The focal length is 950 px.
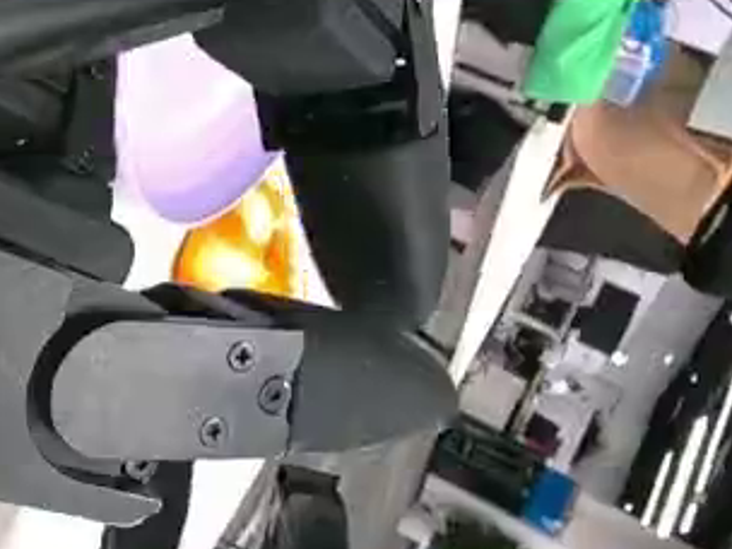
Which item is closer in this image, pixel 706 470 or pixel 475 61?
pixel 475 61

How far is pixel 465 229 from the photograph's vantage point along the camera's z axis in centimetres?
138.4

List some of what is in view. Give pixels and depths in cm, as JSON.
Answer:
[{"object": "plate", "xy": [189, 126], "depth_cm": 41.1}]

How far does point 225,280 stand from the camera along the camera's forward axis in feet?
1.503

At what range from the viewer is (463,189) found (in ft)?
4.579

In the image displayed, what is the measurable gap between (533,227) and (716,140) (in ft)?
1.033

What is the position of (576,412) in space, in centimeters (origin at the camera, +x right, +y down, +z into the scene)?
(130.2, 86.3, 607.3)

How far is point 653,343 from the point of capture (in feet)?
19.787

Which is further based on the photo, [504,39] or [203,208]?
[504,39]

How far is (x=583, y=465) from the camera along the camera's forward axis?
19.788ft

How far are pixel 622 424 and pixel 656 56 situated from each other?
4.946 m

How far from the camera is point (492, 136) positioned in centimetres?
196.9

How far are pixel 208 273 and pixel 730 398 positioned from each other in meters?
5.792

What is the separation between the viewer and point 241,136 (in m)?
0.444

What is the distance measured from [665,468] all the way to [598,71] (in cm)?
532.3

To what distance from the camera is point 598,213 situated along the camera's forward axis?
2.095 meters

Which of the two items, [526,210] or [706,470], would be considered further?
[706,470]

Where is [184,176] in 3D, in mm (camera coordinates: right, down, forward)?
(-80, -43, 409)
